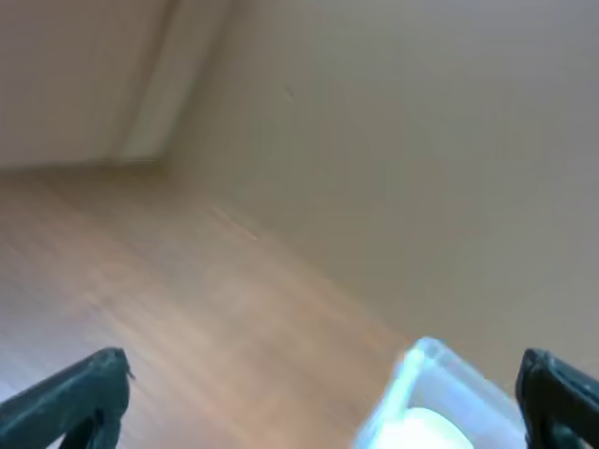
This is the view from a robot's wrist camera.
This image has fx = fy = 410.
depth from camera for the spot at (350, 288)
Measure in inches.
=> The depth is 25.3 in.
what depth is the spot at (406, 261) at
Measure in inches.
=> I'd estimate 23.5 in.
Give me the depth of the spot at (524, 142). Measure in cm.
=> 50.3 cm.
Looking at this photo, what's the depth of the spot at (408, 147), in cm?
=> Roughly 56.2 cm.
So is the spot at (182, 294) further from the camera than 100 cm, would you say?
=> no
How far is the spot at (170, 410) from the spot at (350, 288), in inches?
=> Roughly 13.6 in in a straight line.
